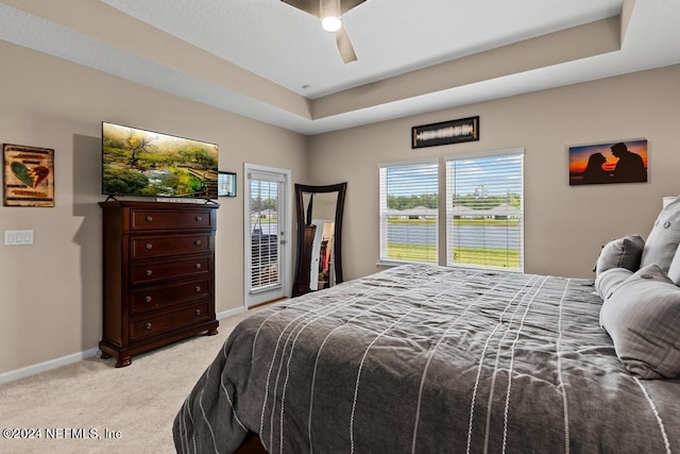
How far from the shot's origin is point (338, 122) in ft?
15.7

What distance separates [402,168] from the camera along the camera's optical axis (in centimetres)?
462

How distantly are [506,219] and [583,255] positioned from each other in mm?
836

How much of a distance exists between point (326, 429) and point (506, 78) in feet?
11.5

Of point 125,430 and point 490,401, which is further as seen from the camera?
point 125,430

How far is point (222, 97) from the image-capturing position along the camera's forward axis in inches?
148

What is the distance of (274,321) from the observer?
151 cm

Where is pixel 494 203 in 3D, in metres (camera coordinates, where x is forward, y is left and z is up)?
(3.97, -1.87, 0.28)

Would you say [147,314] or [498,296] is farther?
[147,314]

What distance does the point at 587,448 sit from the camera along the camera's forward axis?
0.80 m

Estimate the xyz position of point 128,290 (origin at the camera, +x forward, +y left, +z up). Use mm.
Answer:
(2928, 1890, -568)

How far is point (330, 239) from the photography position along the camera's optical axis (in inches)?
203

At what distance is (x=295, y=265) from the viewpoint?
5.32 m

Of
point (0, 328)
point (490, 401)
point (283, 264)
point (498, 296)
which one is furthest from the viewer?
point (283, 264)

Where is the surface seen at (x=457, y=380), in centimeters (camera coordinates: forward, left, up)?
(102, -36, -47)

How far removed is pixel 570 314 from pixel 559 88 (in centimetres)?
297

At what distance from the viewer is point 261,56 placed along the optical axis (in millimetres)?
3408

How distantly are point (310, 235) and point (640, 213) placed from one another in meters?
3.95

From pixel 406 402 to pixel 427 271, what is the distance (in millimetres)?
1876

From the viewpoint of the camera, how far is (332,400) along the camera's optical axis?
1.18m

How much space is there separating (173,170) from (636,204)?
4670 millimetres

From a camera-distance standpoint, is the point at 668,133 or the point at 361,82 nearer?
the point at 668,133

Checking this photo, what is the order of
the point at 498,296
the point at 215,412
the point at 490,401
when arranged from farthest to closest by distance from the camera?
the point at 498,296
the point at 215,412
the point at 490,401
